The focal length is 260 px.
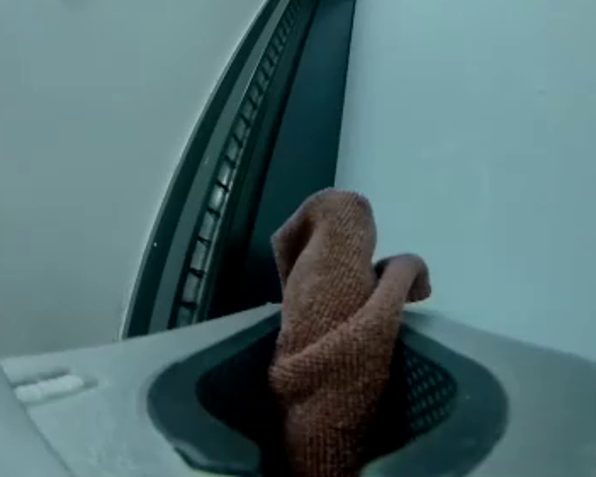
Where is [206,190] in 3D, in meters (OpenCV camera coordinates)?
(-0.046, -0.022, 0.125)

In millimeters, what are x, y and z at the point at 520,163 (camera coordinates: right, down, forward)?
(104, -30, 90)

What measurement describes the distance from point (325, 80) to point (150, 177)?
16.4 cm

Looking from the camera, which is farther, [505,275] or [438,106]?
[438,106]

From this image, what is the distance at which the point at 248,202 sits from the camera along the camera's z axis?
143mm

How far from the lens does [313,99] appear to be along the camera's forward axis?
0.182 m

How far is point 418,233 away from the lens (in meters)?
0.127

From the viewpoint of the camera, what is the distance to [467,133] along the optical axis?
114 mm

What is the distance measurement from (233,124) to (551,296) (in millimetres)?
174

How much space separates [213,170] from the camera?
128 mm

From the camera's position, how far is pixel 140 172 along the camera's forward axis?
0.176 meters

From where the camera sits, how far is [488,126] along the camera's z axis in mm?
105

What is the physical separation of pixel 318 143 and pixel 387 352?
0.487 feet

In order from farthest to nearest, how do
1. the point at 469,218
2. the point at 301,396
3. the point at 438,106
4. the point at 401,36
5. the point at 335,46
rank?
the point at 335,46 > the point at 401,36 > the point at 438,106 > the point at 469,218 > the point at 301,396

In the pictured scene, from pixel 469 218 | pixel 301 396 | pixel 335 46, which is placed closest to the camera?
pixel 301 396

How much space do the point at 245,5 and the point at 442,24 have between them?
0.246 m

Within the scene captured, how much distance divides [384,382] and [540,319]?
2.58 inches

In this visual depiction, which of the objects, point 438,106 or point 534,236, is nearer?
point 534,236

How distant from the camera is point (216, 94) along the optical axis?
200mm

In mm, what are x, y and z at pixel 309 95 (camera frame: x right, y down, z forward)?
(7, -111, 180)

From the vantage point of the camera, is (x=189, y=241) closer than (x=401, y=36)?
Yes

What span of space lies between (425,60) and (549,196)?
0.139 metres

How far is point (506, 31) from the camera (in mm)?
96
